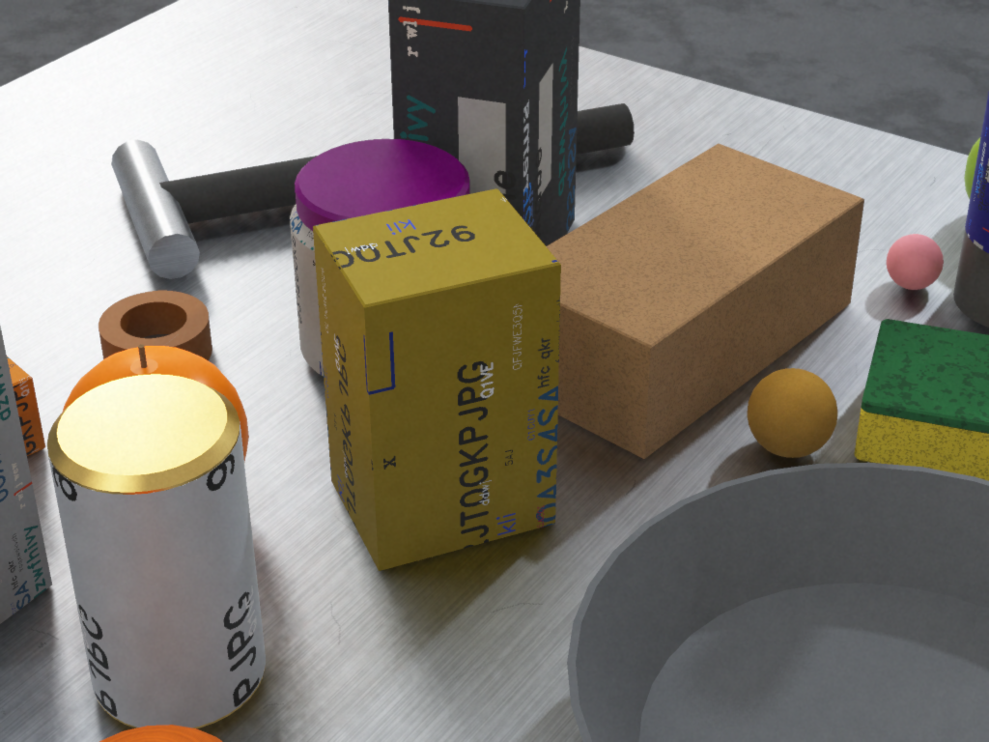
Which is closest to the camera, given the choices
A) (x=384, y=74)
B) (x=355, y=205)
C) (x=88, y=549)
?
(x=88, y=549)

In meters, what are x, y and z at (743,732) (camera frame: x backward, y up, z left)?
(-0.643, -0.133, -0.092)

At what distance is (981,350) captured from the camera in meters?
0.793

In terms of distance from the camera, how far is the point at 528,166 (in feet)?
2.753

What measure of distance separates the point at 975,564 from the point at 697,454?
0.457ft

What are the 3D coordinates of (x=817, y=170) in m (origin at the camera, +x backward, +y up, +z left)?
(-1.001, 0.115, -0.185)

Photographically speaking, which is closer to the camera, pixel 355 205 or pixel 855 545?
pixel 855 545

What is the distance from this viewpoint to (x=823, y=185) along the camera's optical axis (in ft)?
2.824

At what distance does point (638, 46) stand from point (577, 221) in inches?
75.98

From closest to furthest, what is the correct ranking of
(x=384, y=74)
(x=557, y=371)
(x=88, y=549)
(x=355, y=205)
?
(x=88, y=549) → (x=557, y=371) → (x=355, y=205) → (x=384, y=74)

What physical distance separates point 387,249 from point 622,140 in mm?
363

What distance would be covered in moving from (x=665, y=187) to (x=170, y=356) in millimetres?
270

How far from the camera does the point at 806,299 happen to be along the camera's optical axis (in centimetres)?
84.5

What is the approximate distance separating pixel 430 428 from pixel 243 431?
0.089 m

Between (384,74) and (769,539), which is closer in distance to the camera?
(769,539)

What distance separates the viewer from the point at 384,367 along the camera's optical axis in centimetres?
66.5

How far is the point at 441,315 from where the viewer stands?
66.2 cm

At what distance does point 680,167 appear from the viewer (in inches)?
34.48

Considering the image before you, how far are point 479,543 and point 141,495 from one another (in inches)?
7.61

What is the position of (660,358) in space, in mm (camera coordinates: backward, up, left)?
(-757, 5, -72)

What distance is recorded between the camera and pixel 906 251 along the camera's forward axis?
0.881 metres

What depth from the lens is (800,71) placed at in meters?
2.746

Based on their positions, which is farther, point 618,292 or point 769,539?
point 618,292
